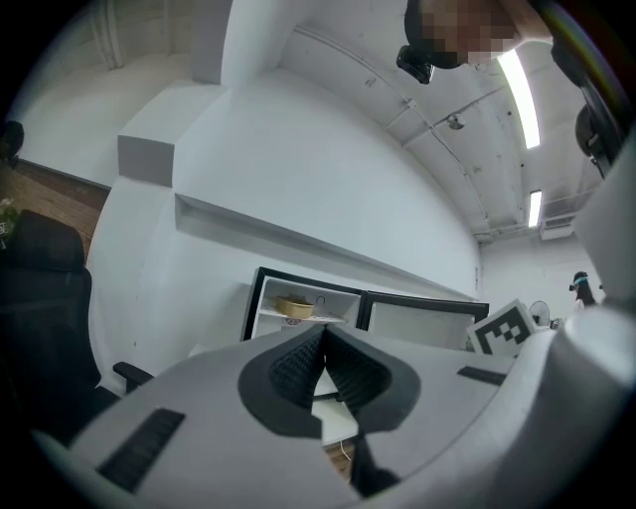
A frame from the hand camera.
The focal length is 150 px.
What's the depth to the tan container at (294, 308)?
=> Approximately 47.9 centimetres.
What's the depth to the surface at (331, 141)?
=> Approximately 98.6 centimetres.
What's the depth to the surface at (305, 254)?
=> Approximately 95.9 centimetres.
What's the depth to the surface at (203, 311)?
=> Approximately 65.6 centimetres.
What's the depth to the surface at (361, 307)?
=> Approximately 54.6 centimetres.
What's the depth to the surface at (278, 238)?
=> Approximately 89.2 centimetres.
